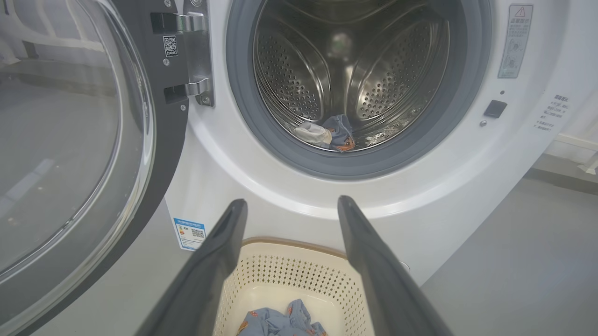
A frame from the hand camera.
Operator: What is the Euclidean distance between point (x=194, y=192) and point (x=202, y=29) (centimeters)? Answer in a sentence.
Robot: The direct distance between point (x=194, y=192) and point (x=202, y=29) works out to 25.3 centimetres.
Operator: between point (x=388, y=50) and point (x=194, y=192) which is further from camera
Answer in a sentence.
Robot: Of the pair point (x=388, y=50) and point (x=194, y=192), the one farther out is point (x=388, y=50).
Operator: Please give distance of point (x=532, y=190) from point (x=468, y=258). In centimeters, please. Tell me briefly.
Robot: Straight-line distance, point (x=532, y=190) to point (x=468, y=258): 69.3 centimetres.
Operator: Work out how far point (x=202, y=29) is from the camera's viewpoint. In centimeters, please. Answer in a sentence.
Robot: The distance between the camera and point (x=202, y=29) comes out to 25.3 centimetres.
